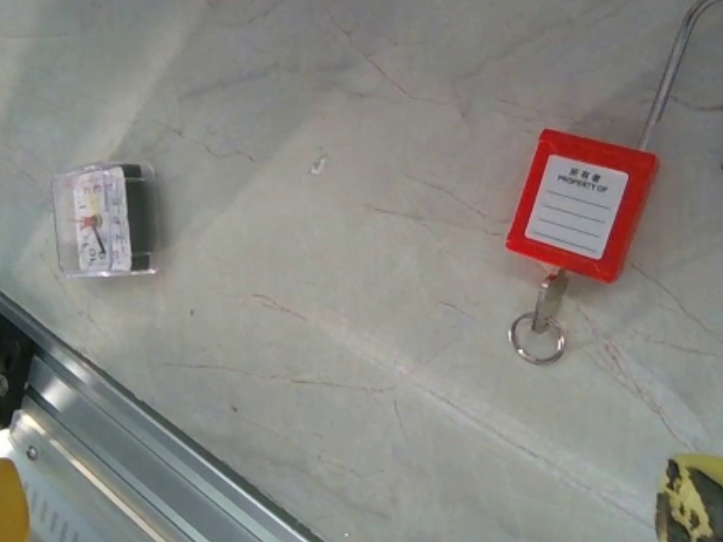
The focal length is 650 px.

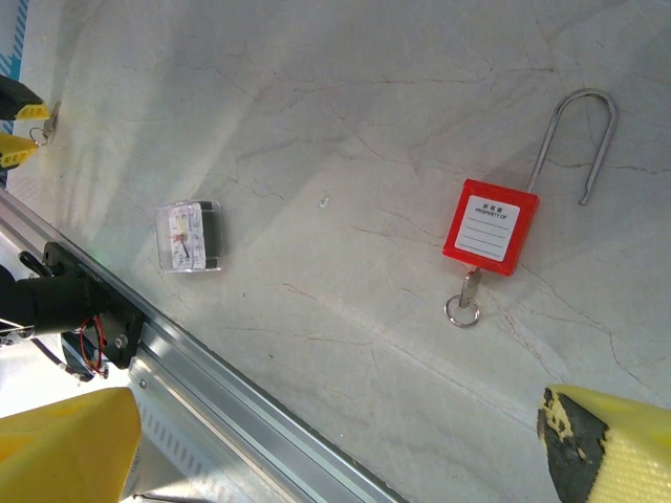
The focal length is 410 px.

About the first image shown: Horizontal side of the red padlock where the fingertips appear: left
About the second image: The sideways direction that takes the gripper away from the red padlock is left.
